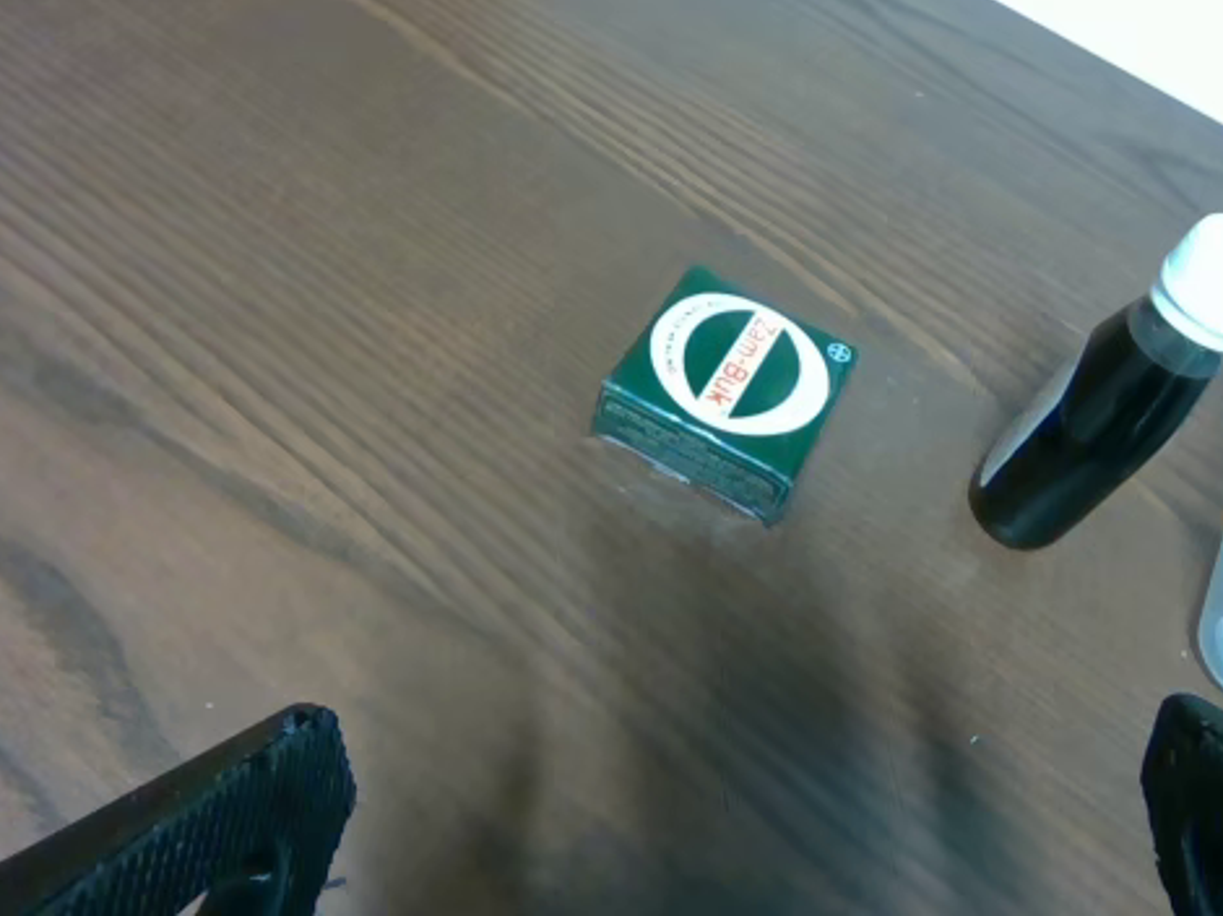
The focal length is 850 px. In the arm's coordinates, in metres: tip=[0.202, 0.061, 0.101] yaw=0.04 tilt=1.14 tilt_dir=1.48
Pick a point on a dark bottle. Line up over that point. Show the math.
Dark bottle: at (1112, 407)
Going straight down, the gripper lands: below the image
Gap right in the image ≈ 0.123 m
Gap up in the image ≈ 0.120 m
Image right, in the arm's axes = (cos(yaw), sin(yaw)) = (cos(0.04), sin(0.04)) = (0.999, 0.040)
Image up, in the arm's axes = (-sin(yaw), cos(yaw)) = (-0.040, 0.999)
Move = gap right × image right + gap up × image up = 0.123 × (0.999, 0.040) + 0.120 × (-0.040, 0.999) = (0.118, 0.125) m
Goal = tip + move = (0.202, 0.061) + (0.118, 0.125) = (0.320, 0.186) m
Length of the move = √(0.118² + 0.125²) = 0.172 m
Lined up already (within 0.02 m)? 0.172 ≥ 0.02, so no
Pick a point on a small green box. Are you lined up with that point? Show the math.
Small green box: at (724, 383)
Going straight down, the gripper lands: below the image
Gap right in the image ≈ 0.024 m
Gap up in the image ≈ 0.137 m
Image right, in the arm's axes = (cos(yaw), sin(yaw)) = (cos(0.04), sin(0.04)) = (0.999, 0.040)
Image up, in the arm's axes = (-sin(yaw), cos(yaw)) = (-0.040, 0.999)
Move = gap right × image right + gap up × image up = 0.024 × (0.999, 0.040) + 0.137 × (-0.040, 0.999) = (0.018, 0.138) m
Goal = tip + move = (0.202, 0.061) + (0.018, 0.138) = (0.220, 0.199) m
Length of the move = √(0.018² + 0.138²) = 0.139 m
Lined up (within 0.02 m)? 0.139 ≥ 0.02, so no
